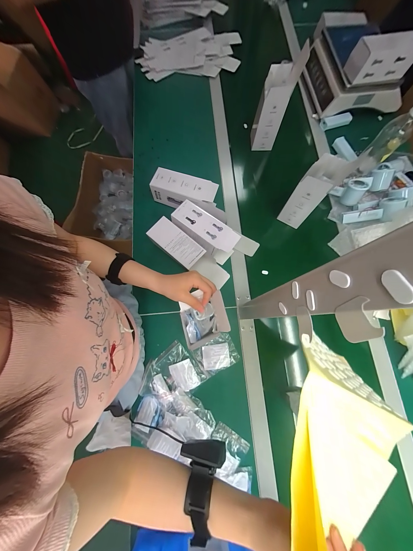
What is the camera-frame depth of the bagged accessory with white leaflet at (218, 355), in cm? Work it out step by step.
Opposite edges: (199, 366), (234, 344)
Real size across the line of sight: about 10.9 cm
Size in pixels = sqrt((234 - 199)^2 + (366 - 344)^2) = 41 px
Focal length: about 190 px
Depth = focal length * real size / size in pixels = 190 * 10.9 / 41 = 50.5 cm
